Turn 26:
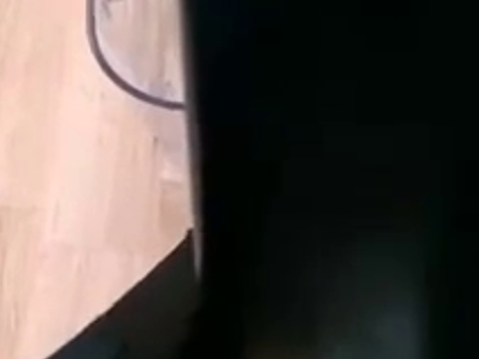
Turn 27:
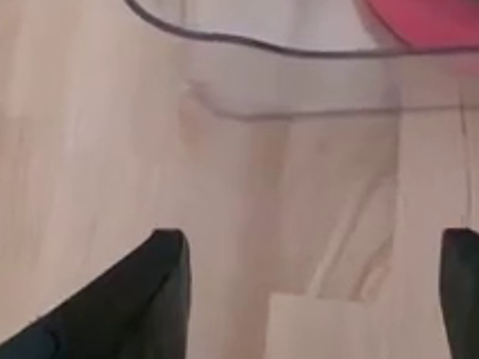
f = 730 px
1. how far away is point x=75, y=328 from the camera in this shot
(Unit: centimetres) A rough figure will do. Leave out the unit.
7
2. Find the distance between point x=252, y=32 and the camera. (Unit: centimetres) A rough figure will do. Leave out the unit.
32
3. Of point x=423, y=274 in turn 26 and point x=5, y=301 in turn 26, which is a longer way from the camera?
point x=5, y=301 in turn 26
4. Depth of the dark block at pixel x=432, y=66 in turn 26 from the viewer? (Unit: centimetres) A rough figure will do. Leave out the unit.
5
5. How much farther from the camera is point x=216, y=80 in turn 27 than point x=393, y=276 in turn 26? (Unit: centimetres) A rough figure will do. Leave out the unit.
25
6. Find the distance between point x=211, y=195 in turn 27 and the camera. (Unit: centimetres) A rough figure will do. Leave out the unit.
30
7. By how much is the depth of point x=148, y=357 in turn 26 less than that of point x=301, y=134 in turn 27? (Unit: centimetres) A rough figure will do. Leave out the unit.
24
